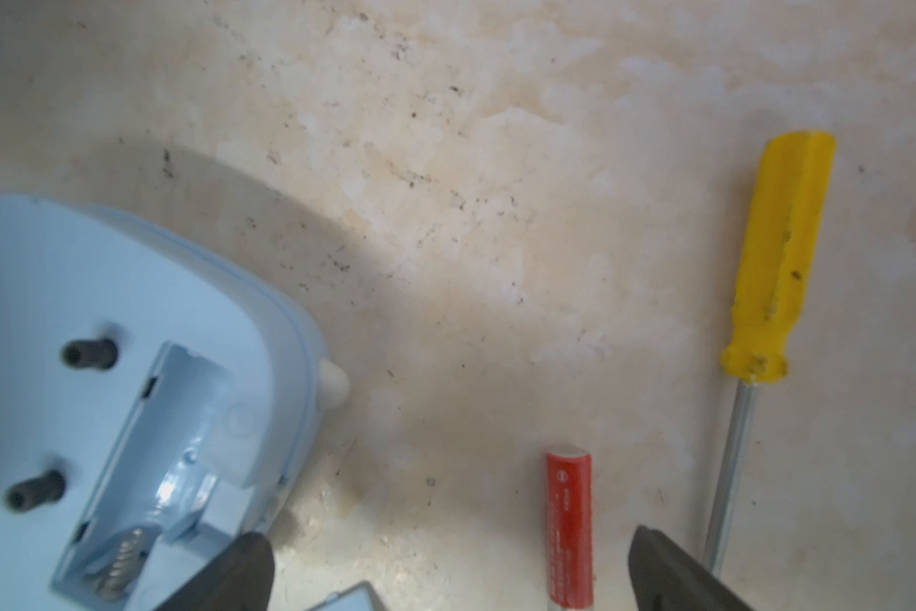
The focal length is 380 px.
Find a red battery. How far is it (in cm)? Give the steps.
Pixel: (570, 575)
Opposite edges: (546, 539), (591, 539)
Size in pixels = 591 - 546 = 45 px
Real size ≈ 1.3 cm
Depth = focal length × real size / size in pixels = 380 × 1.3 / 45 = 11.0 cm
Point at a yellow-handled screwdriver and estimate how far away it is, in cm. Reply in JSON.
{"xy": [798, 158], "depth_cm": 10.6}
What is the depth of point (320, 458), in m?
0.121
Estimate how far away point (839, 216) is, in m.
0.122
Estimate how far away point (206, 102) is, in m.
0.121
